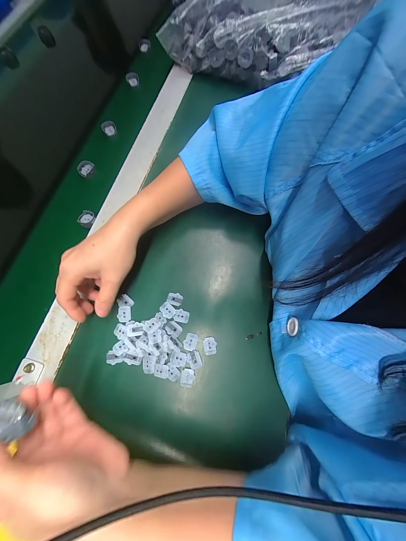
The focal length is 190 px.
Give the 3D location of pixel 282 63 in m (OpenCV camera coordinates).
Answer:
(0.141, -0.365, 0.335)

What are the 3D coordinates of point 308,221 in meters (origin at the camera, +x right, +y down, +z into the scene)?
(0.101, -0.047, 0.182)

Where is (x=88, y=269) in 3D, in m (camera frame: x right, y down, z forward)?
(-0.125, -0.001, 0.208)

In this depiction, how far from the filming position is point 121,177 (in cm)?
32.8

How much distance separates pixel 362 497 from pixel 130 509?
0.537 ft

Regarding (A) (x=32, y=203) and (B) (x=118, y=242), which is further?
(A) (x=32, y=203)

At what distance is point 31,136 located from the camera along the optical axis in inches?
28.55

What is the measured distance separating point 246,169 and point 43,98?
32.18 inches

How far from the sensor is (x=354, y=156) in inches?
5.67

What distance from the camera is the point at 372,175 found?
5.33 inches

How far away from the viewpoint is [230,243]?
0.295m

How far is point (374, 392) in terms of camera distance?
170mm

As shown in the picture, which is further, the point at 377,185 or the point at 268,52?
the point at 268,52

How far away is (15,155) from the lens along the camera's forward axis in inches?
29.78

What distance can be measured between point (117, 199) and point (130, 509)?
352 mm

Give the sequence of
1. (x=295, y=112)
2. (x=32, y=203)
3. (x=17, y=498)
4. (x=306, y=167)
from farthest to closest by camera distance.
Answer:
(x=32, y=203) → (x=306, y=167) → (x=295, y=112) → (x=17, y=498)

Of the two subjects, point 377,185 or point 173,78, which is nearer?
point 377,185

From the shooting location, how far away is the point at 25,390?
17.7 centimetres

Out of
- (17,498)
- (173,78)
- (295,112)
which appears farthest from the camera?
(173,78)

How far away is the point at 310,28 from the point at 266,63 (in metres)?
0.077

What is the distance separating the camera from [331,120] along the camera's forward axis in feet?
0.555

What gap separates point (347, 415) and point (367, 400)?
0.94 inches

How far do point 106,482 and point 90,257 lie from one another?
19.3 centimetres
